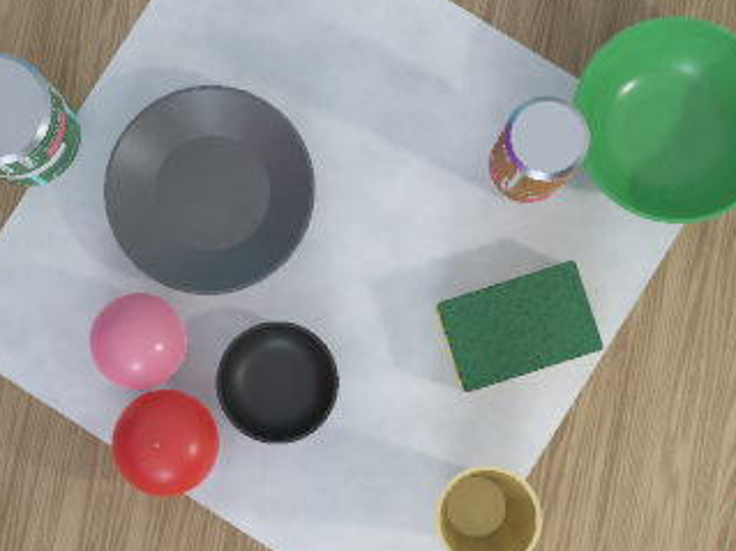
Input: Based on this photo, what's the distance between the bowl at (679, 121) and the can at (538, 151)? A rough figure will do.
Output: 7 inches.
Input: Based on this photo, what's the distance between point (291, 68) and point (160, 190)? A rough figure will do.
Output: 5 inches.
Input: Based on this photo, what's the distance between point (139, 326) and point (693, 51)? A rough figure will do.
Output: 17 inches.
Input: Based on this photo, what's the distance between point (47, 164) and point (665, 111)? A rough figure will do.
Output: 17 inches.
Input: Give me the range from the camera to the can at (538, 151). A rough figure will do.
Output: 37 inches.
